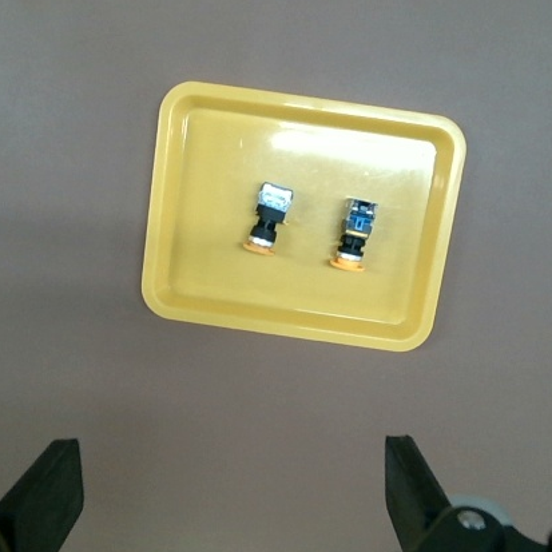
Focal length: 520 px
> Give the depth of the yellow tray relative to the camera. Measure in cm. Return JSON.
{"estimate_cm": 59.8}
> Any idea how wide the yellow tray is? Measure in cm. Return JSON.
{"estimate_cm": 33.4}
